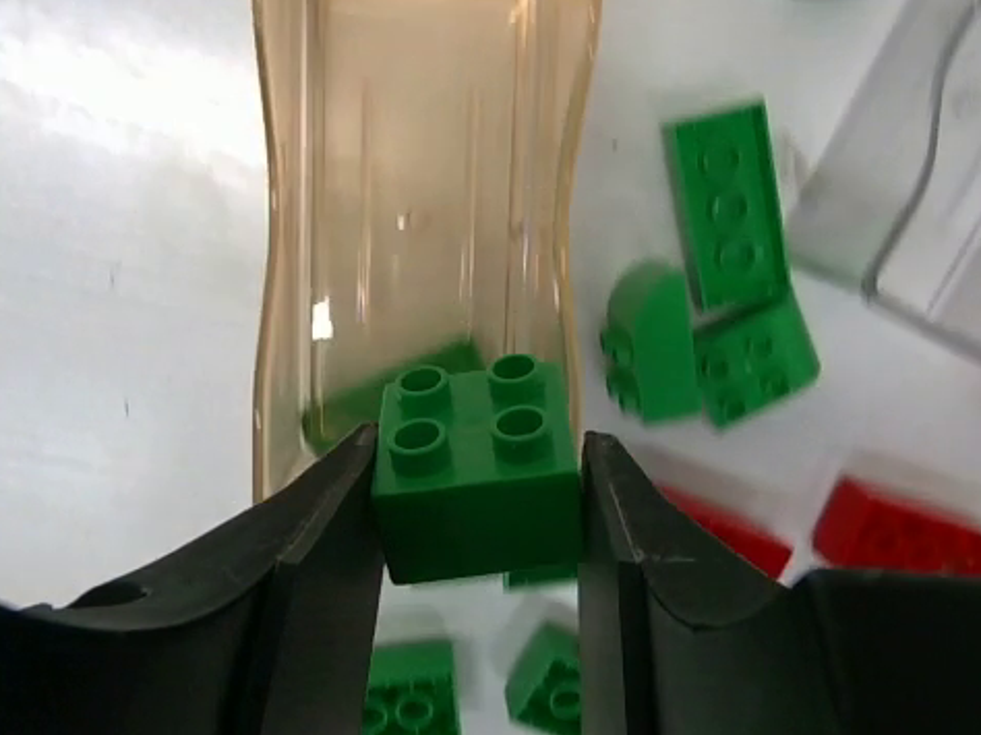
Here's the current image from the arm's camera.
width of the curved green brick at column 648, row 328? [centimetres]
2.8 centimetres
